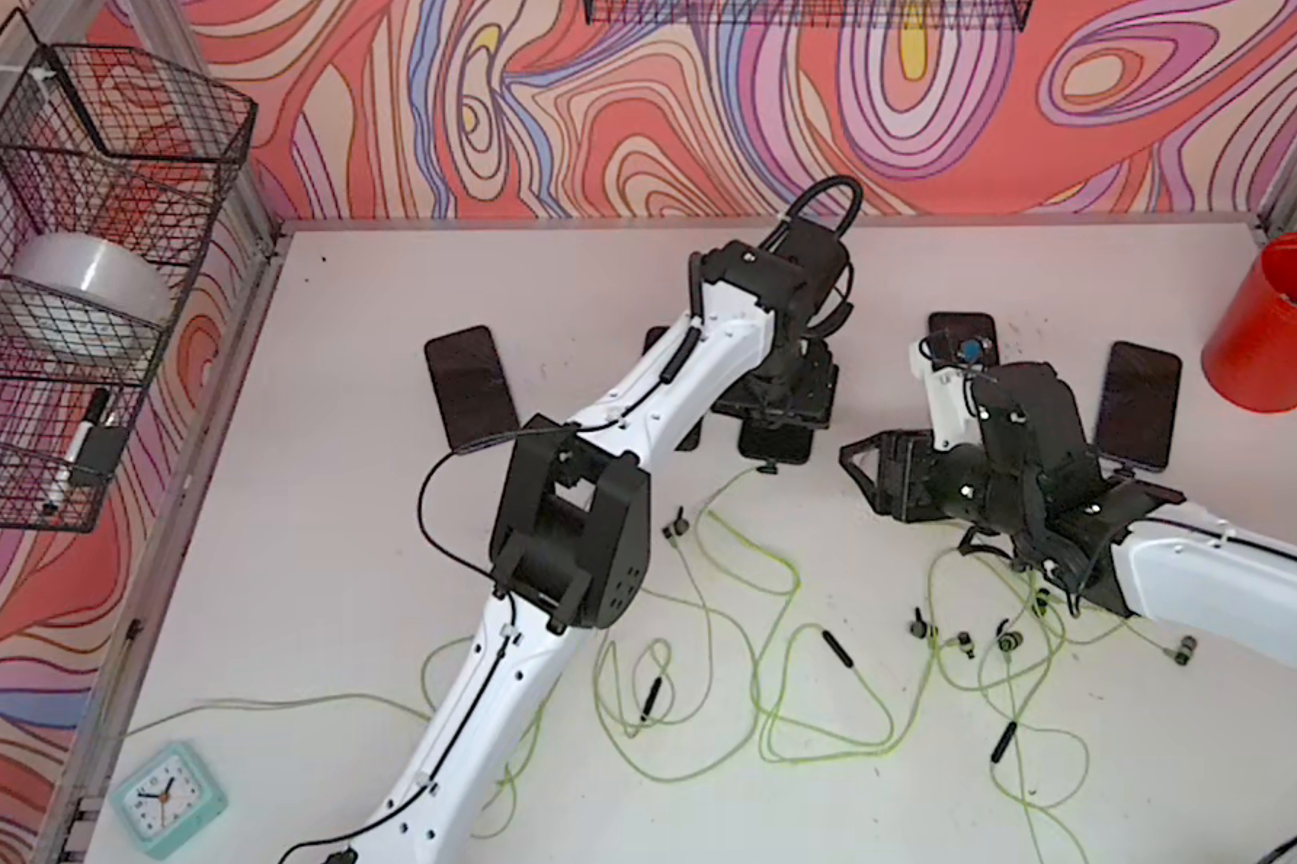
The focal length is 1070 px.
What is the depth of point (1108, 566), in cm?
64.4
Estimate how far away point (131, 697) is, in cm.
89.8
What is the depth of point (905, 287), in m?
1.244
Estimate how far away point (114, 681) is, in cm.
93.7
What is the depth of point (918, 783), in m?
0.853
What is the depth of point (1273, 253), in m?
1.015
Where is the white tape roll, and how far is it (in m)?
(67, 284), 0.743 m
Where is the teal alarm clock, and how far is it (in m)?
(170, 797), 0.815 m
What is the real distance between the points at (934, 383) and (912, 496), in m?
0.090
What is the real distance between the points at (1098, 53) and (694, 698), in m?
0.750
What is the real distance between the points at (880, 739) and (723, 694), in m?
0.133
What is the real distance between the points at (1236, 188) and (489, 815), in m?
1.042
